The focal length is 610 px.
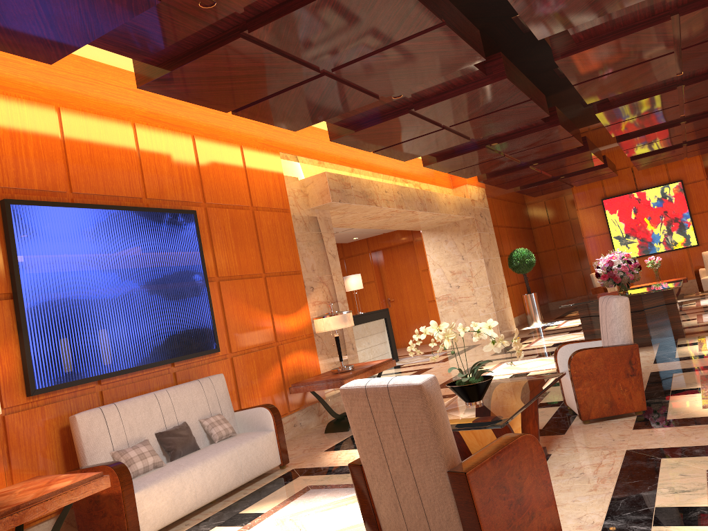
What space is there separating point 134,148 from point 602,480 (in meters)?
4.76

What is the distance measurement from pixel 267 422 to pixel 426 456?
323cm

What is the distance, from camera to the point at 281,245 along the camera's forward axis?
7.52 metres

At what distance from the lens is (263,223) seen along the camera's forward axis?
7292 mm

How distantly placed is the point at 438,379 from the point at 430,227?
17.6ft

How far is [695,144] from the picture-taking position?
43.0 ft

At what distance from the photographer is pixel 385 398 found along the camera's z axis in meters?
2.69

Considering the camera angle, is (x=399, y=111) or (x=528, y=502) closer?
(x=528, y=502)

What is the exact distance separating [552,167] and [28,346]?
34.3 ft

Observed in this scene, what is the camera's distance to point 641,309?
842cm

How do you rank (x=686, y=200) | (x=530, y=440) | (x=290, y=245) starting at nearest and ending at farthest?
1. (x=530, y=440)
2. (x=290, y=245)
3. (x=686, y=200)

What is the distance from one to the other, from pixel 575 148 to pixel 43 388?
981 cm

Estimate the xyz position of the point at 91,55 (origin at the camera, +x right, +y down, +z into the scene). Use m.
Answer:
(-2.43, -1.71, 5.66)

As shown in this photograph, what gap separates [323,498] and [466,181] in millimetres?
10134

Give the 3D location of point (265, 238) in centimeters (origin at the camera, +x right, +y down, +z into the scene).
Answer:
(-105, -3, 726)

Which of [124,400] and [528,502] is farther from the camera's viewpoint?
[124,400]

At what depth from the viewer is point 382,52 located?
16.4ft

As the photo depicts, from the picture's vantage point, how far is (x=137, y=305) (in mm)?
5355

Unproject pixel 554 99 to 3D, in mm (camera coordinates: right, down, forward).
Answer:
(3499, -2470, 10673)

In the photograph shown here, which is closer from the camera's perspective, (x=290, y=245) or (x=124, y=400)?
(x=124, y=400)

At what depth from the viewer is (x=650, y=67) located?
22.5 ft

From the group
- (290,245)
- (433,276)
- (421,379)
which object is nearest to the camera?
(421,379)

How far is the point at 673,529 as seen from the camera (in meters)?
2.87
